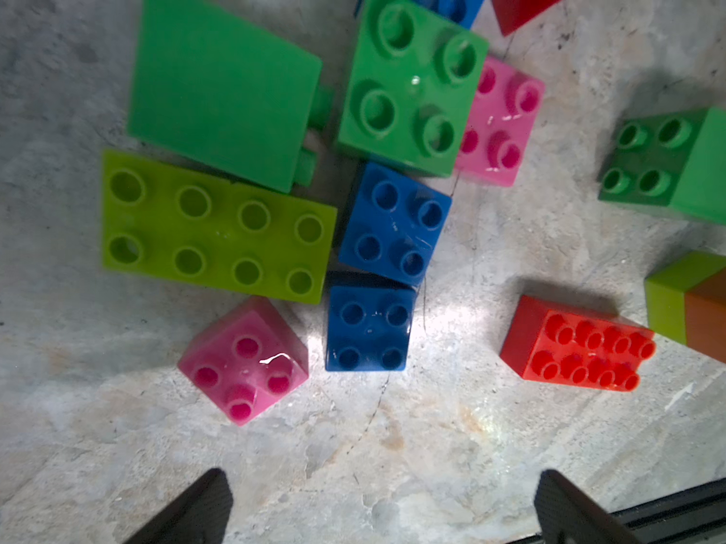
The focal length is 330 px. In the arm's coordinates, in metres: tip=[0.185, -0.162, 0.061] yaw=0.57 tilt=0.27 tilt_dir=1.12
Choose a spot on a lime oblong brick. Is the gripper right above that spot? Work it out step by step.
Lime oblong brick: at (698, 266)
Spot straight below the gripper: (354, 374)
Error right in the picture ~ 0.172 m
Error up in the picture ~ 0.040 m
Picture right, in the arm's axes = (cos(yaw), sin(yaw)) = (cos(0.57), sin(0.57)) = (0.842, 0.540)
Picture up, in the arm's axes = (-sin(yaw), cos(yaw)) = (-0.540, 0.842)
Move = error right * picture right + error up * picture up = 0.172 * (0.842, 0.540) + 0.040 * (-0.540, 0.842) = (0.123, 0.127) m
New position = tip + move = (0.185, -0.162) + (0.123, 0.127) = (0.308, -0.035) m
Length of the move = sqrt(0.123**2 + 0.127**2) = 0.177 m
Lined up (within 0.02 m)? 0.177 >= 0.02, so no
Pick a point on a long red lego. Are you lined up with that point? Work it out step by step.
Long red lego: at (573, 346)
Spot straight below the gripper: (354, 374)
Error right in the picture ~ 0.098 m
Error up in the picture ~ 0.011 m
Picture right, in the arm's axes = (cos(yaw), sin(yaw)) = (cos(0.57), sin(0.57)) = (0.842, 0.540)
Picture up, in the arm's axes = (-sin(yaw), cos(yaw)) = (-0.540, 0.842)
Move = error right * picture right + error up * picture up = 0.098 * (0.842, 0.540) + 0.011 * (-0.540, 0.842) = (0.077, 0.062) m
New position = tip + move = (0.185, -0.162) + (0.077, 0.062) = (0.262, -0.100) m
Length of the move = sqrt(0.077**2 + 0.062**2) = 0.099 m
Lined up (within 0.02 m)? 0.099 >= 0.02, so no
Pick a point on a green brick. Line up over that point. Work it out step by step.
Green brick: at (193, 227)
Spot straight below the gripper: (354, 374)
Error right in the picture ~ -0.048 m
Error up in the picture ~ 0.065 m
Picture right, in the arm's axes = (cos(yaw), sin(yaw)) = (cos(0.57), sin(0.57)) = (0.842, 0.540)
Picture up, in the arm's axes = (-sin(yaw), cos(yaw)) = (-0.540, 0.842)
Move = error right * picture right + error up * picture up = -0.048 * (0.842, 0.540) + 0.065 * (-0.540, 0.842) = (-0.076, 0.029) m
New position = tip + move = (0.185, -0.162) + (-0.076, 0.029) = (0.109, -0.133) m
Length of the move = sqrt((-0.076)**2 + 0.029**2) = 0.081 m
Lined up to begin with (within 0.02 m)? 0.081 >= 0.02, so no
